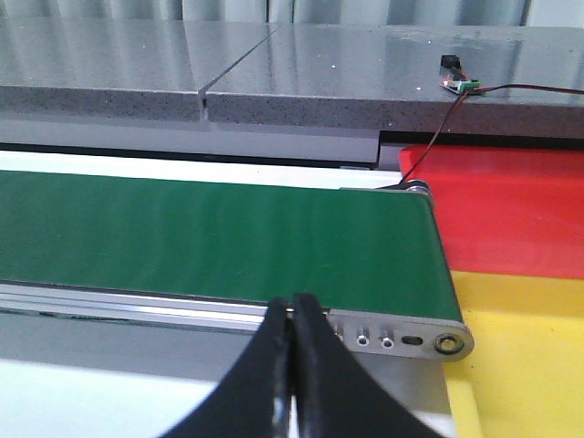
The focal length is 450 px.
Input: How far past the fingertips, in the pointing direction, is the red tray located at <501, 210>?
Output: 35.6 cm
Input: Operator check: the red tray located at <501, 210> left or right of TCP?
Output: right
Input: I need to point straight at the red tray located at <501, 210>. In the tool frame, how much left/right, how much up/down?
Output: 22.1 cm to the right, then 10.0 cm down
